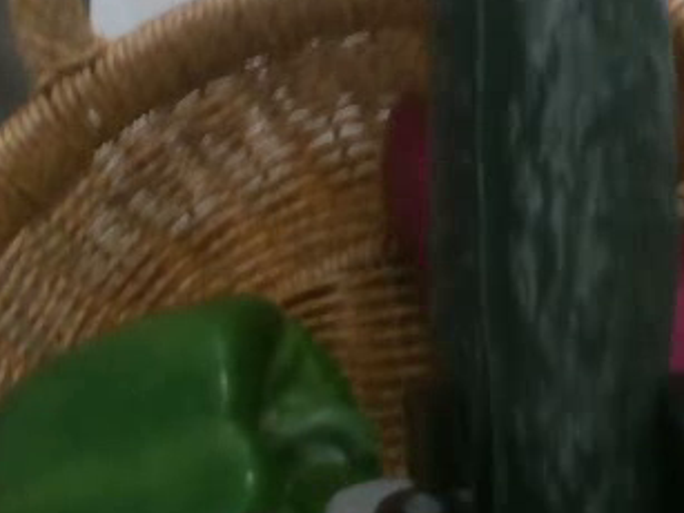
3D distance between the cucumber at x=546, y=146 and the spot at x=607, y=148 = 8 mm
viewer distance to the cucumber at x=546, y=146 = 166 mm
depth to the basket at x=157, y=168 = 337 mm
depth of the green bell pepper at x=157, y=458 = 276 mm
